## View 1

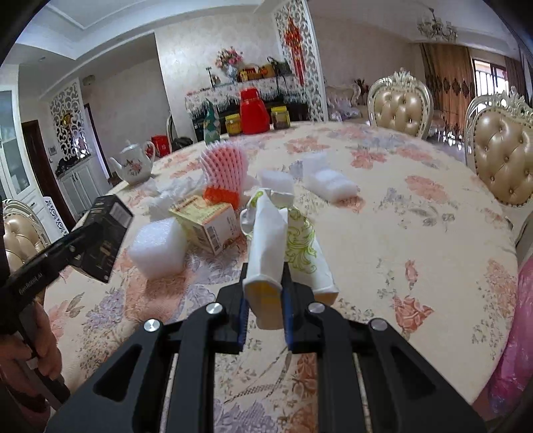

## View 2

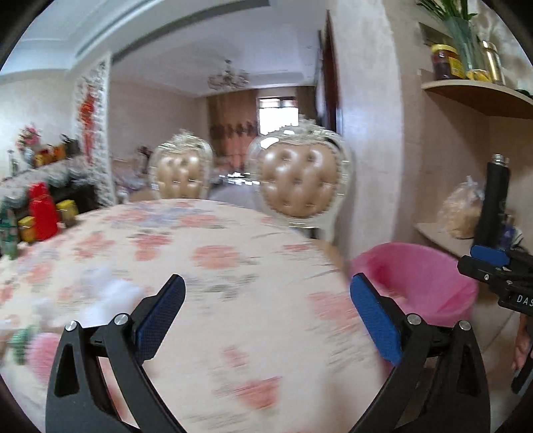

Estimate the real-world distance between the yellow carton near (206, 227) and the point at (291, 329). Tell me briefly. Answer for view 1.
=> Just about 192 millimetres.
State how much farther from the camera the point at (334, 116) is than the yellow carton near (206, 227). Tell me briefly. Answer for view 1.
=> The point at (334, 116) is farther by 2162 millimetres.
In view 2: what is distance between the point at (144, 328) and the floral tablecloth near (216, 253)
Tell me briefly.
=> Around 355 millimetres.
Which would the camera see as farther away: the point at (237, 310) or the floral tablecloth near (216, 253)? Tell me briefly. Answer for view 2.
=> The floral tablecloth near (216, 253), by depth.
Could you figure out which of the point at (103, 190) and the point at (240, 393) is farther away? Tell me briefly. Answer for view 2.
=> The more distant is the point at (103, 190).
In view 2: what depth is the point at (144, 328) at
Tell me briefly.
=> The depth is 60 millimetres.
